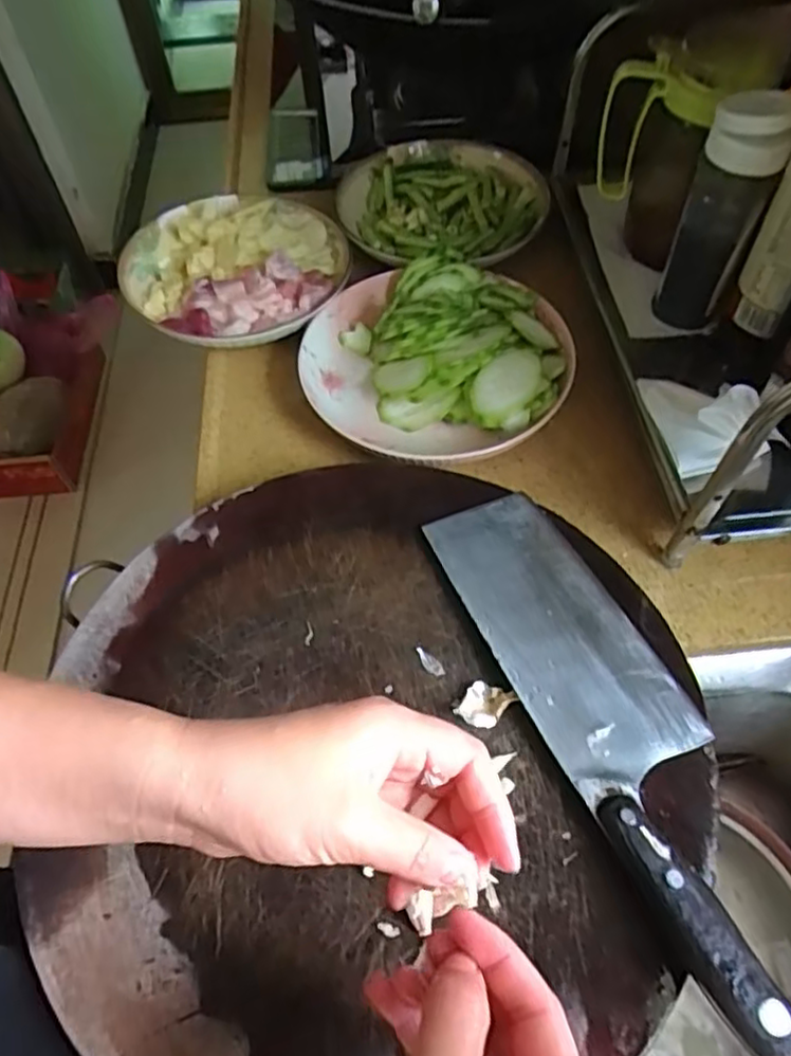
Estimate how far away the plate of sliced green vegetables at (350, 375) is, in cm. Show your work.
Edge pixels: (299, 348), (572, 385)
Real span ≈ 21.6 cm
Span in the image = √((572 - 299)² + (385 - 348)²) = 275 px
Focal length ≈ 690 px
Depth = focal length × real span / span in the image = 690 × 21.6 / 275 = 54.2 cm
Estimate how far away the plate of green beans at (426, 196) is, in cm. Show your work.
Edge pixels: (335, 202), (550, 202)
Real span ≈ 20.2 cm
Span in the image = 550 - 335 = 215 px
Depth = focal length × real span / span in the image = 690 × 20.2 / 215 = 64.8 cm
